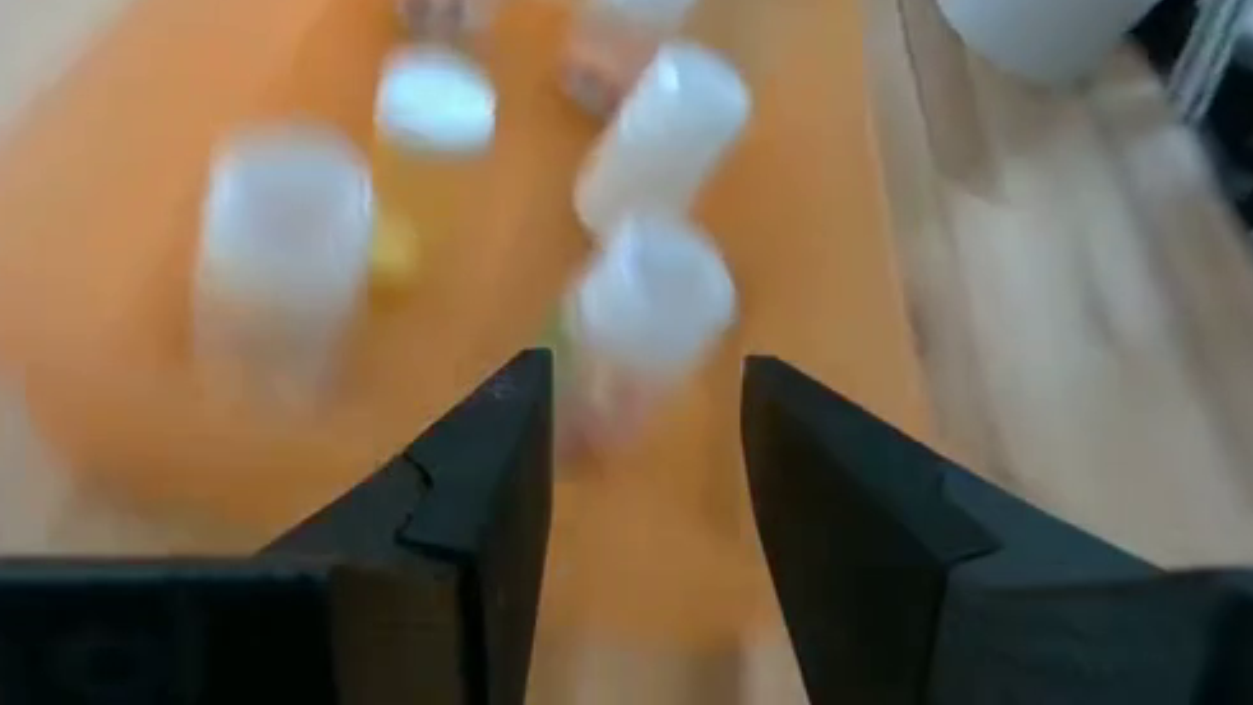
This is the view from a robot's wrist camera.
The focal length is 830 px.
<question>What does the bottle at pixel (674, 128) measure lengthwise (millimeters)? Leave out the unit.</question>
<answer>62</answer>
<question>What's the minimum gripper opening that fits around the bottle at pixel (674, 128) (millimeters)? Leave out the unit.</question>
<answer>31</answer>
